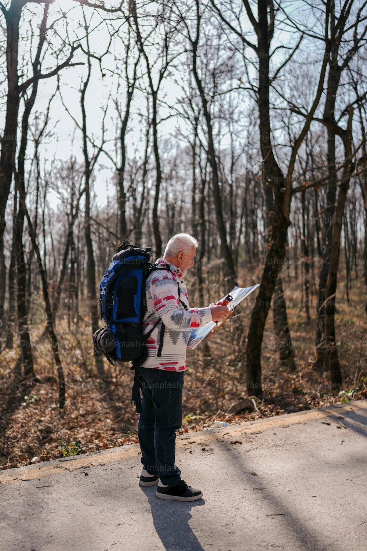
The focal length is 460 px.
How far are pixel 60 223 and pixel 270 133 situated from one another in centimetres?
3520

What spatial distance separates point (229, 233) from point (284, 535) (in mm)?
27423

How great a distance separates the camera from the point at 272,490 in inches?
141

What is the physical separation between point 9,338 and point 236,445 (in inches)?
293

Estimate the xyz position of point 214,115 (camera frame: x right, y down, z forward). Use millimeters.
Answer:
(1367, -7147, 20703)

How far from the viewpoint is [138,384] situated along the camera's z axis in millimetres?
3645

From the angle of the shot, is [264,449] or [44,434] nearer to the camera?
[264,449]

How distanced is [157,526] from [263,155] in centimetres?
614

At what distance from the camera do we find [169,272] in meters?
3.50

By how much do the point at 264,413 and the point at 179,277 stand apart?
3.57 m

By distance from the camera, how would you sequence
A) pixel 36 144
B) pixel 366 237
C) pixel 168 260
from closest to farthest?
pixel 168 260 < pixel 36 144 < pixel 366 237

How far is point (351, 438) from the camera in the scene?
4.74m

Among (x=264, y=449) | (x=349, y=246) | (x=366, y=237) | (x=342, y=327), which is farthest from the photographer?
(x=349, y=246)

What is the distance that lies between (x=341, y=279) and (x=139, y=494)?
3369cm

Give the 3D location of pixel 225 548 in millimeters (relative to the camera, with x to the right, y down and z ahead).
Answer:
(253, 1655, 2814)

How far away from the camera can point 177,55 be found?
13.0 meters

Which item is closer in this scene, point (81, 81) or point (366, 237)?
point (81, 81)

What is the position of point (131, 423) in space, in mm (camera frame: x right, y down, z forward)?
(-963, 2758, 8664)

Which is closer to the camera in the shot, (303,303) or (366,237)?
(303,303)

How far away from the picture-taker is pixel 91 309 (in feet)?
46.7

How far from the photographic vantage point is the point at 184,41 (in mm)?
13203

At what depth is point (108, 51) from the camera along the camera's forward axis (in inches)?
328

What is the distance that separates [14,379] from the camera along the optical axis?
10.3 meters
